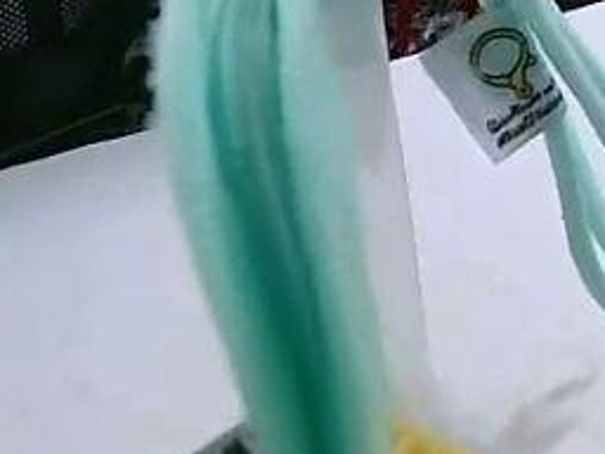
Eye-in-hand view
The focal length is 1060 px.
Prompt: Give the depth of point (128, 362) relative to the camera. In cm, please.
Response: 37.9 cm.

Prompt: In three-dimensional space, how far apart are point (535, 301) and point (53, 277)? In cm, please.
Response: 18.6 cm.

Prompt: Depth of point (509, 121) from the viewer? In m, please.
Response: 0.260 m.

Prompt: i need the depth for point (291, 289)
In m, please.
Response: 0.112 m.

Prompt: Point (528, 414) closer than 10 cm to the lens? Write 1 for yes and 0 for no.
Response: 0

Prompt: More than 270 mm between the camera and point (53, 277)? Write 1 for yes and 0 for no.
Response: 1

